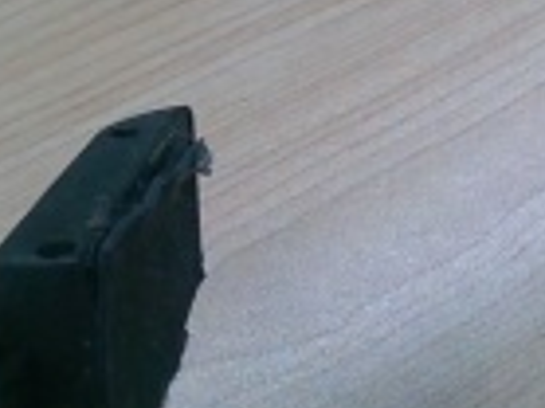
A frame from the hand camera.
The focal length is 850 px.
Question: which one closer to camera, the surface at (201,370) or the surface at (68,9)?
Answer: The nearer one is the surface at (201,370).

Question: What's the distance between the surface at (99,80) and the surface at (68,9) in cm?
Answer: It's about 2.4 centimetres.

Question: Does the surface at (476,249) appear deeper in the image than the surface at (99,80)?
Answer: No

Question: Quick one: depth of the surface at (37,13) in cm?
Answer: I'd say 19.7 centimetres.

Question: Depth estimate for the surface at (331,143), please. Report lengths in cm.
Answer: About 16.8 centimetres.

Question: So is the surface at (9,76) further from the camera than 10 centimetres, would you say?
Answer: Yes

